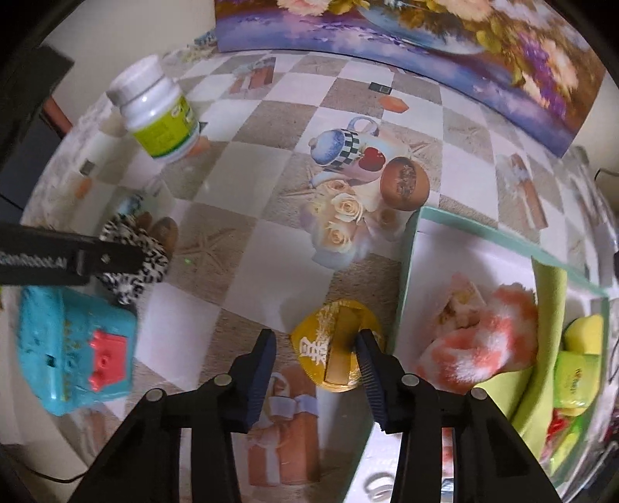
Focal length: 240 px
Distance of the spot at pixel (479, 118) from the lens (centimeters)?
The spot at pixel (479, 118) lies at roughly 18.8cm from the camera.
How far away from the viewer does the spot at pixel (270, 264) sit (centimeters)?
In this image, the depth of the spot at pixel (270, 264) is roughly 15.3cm.
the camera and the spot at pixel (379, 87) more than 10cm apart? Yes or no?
yes
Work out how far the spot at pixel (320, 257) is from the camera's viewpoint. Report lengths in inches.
The spot at pixel (320, 257) has a depth from the camera of 6.0in.
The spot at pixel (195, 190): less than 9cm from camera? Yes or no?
no
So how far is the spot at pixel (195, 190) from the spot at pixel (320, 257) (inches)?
As the crow flies, the spot at pixel (195, 190) to the spot at pixel (320, 257) is 4.6in.
